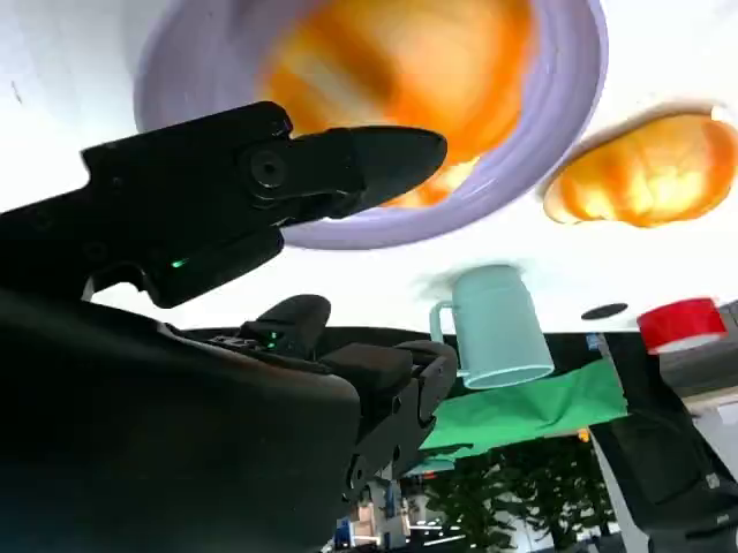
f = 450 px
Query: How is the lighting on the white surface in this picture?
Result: Very bright and overexposed
Query: Figure out whether the spot at (554, 220) or the spot at (717, 472) is nearer the camera. Reply in plain English.
Result: The spot at (554, 220) is in front.
Query: Distance of the plate at (554, 128) from the lens? Reply in plain English.
Result: 0.225 meters or so.
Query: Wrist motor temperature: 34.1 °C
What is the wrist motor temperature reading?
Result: The wrist motor temperature is 34.1 °C.
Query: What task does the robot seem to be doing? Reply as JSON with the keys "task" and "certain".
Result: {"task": "moving bread-like items into or out of a purple dish", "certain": false}
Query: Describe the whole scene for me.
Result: A black gripper reaches over a bright white surface, near a light purple dish holding orange-brown items that look like bread. A similar item lies on the surface outside the dish, and a pale green mug is close by. Toward the edge there are a red object, some green material and a darker, cluttered background.
Query: Estimate the distance from the camera to the spot at (159, 72). Reply in plain English.
Result: 0.181 meters from the camera.
Query: I need to know which of the spot at (147, 84) and the spot at (238, 305) is farther from the camera. Reply in plain English.
Result: The spot at (238, 305) is further.
